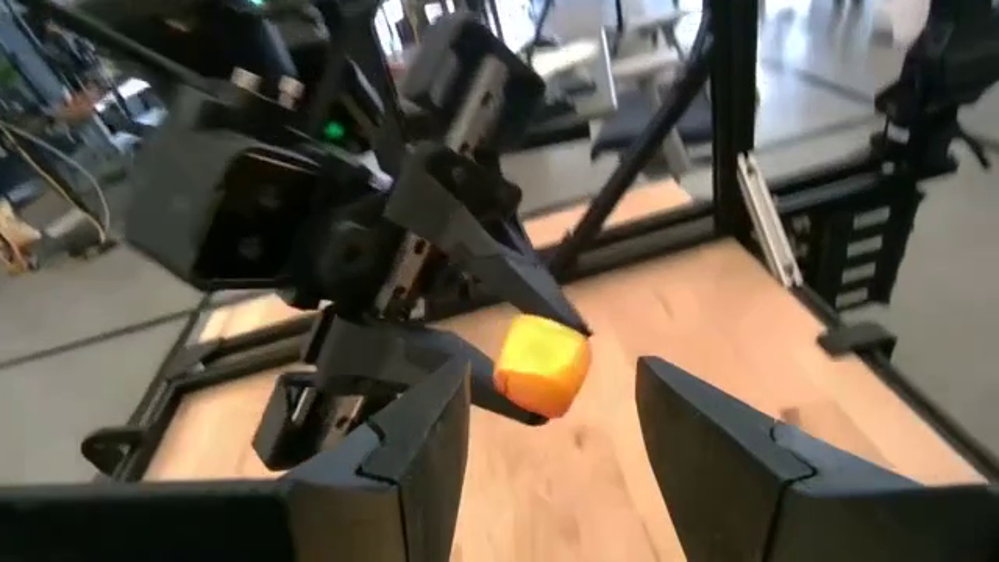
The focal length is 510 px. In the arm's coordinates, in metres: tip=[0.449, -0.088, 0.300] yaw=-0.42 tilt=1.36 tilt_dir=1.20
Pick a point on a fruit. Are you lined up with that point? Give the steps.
Fruit: at (542, 367)
Going straight down, the gripper lands: below the picture
Gap right in the picture ~ -0.004 m
Gap up in the picture ~ 0.021 m
Picture right, in the arm's axes = (cos(yaw), sin(yaw)) = (cos(-0.42), sin(-0.42)) = (0.913, -0.408)
Picture up, in the arm's axes = (-sin(yaw), cos(yaw)) = (0.408, 0.913)
Move = gap right * picture right + gap up * picture up = -0.004 * (0.913, -0.408) + 0.021 * (0.408, 0.913) = (0.005, 0.021) m
Target = tip + move = (0.449, -0.088) + (0.005, 0.021) = (0.454, -0.067) m
Length of the move = sqrt(0.005**2 + 0.021**2) = 0.022 m
Lined up (within 0.02 m)? 0.022 >= 0.02, so no
